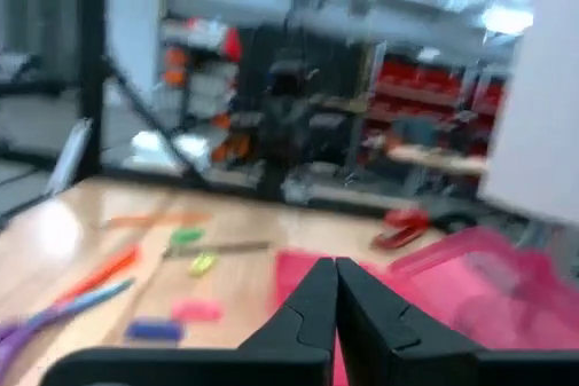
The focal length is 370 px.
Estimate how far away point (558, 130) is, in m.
0.296
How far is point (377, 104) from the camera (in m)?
4.320
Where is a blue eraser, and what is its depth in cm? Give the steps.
Position in the image: (161, 330)
Endpoints: (128, 328), (184, 330)
Apparent size = sqrt((184 - 128)**2 + (330 - 328)**2) = 56 px
Real size ~ 5.0 cm
Distance = focal length * real size / apparent size = 370 * 5.0 / 56 = 33.0 cm
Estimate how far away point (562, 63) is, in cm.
29.1
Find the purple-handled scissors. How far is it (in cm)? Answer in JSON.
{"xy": [0, 339], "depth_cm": 29.8}
